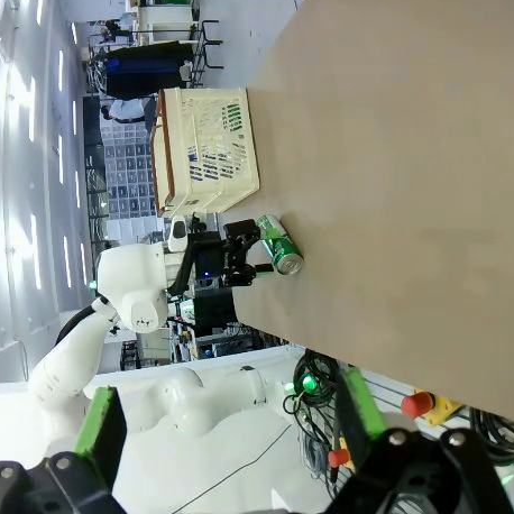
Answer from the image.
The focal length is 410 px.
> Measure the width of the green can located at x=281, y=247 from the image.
The green can located at x=281, y=247 is approximately 5.0 cm in width.
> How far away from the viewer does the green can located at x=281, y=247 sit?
Seen from the camera, the green can located at x=281, y=247 lies at a depth of 73.0 cm.
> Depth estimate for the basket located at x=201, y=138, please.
From where the picture was taken, the basket located at x=201, y=138 is about 88.0 cm away.
